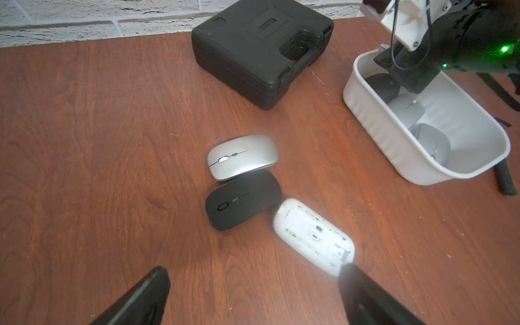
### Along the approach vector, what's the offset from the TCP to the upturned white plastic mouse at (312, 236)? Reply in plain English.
The along-axis distance from the fingertips to the upturned white plastic mouse at (312, 236) works out to 0.110 m.

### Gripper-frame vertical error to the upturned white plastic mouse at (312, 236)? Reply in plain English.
In the gripper's frame, the vertical correction needed to align with the upturned white plastic mouse at (312, 236) is 0.094 m down.

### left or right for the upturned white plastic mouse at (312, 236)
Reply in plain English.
Aligning the TCP with the upturned white plastic mouse at (312, 236) requires a shift to the right.

